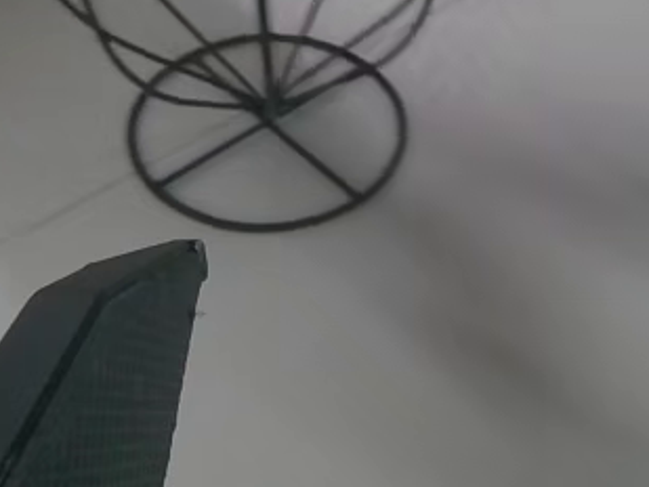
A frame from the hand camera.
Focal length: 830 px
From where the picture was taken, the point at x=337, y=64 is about 40.4 centimetres away.
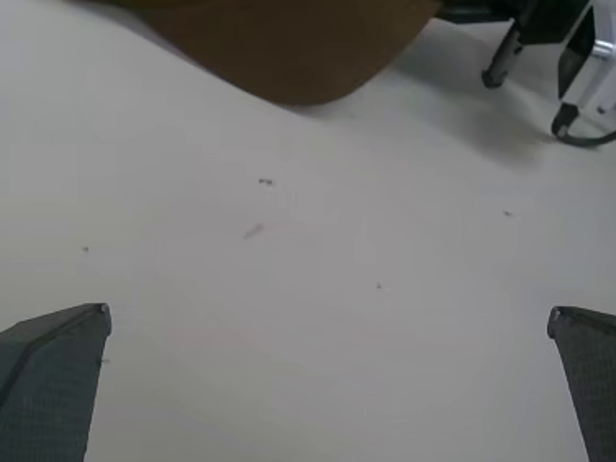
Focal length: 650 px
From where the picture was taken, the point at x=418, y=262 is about 31.5 centimetres away.
